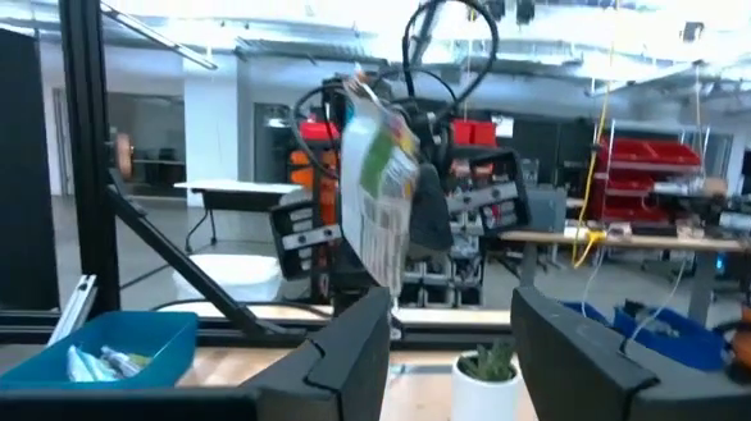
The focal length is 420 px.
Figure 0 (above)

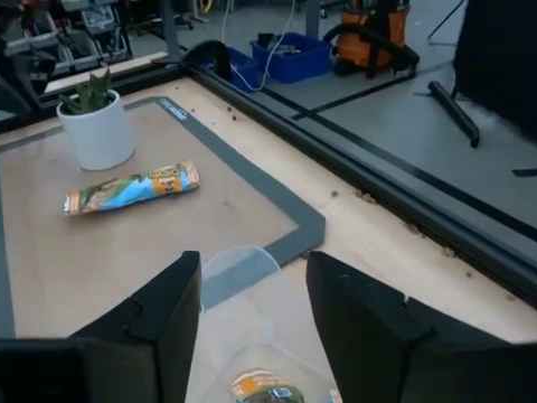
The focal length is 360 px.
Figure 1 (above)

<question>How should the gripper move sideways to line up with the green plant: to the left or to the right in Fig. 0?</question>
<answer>Right.</answer>
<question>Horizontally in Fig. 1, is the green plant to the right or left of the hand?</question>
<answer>Left.</answer>
